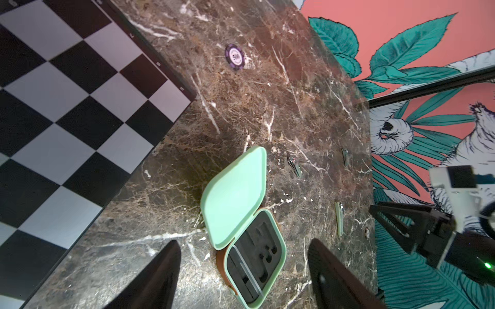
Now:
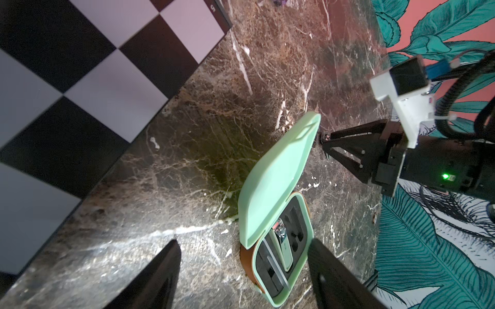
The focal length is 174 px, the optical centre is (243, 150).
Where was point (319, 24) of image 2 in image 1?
[276, 75]
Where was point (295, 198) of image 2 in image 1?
[264, 212]
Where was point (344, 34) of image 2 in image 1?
[302, 77]
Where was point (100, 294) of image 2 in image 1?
[110, 278]
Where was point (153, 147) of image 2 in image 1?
[146, 177]
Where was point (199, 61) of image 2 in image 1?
[174, 119]
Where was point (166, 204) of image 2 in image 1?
[155, 216]
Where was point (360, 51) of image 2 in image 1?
[321, 86]
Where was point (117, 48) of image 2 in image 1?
[124, 122]
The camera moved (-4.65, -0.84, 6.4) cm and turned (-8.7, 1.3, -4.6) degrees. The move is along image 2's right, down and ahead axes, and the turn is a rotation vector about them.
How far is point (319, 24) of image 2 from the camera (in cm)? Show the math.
Same point in image 1: (276, 75)
Lens distortion: small, but non-square pixels can throw off triangulation
Depth by eye ≈ 27.6 cm
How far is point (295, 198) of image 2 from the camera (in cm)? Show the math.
Same point in image 1: (264, 212)
Lens distortion: small
Without the rotation = (264, 212) rotated by (8.7, -1.3, 4.6) degrees = (255, 185)
Disparity in x = 255 − 295 = -40 px
Pixels from centre = 255 − 243 = 12 px
Depth = (focal length × move right − pixels from centre × move ahead) ÷ disparity = (174 × (-4.65) − 12 × 6.4) ÷ (-40) = (-809.1 − 76.8) ÷ (-40) = -885.9 ÷ (-40) = 22.1 cm
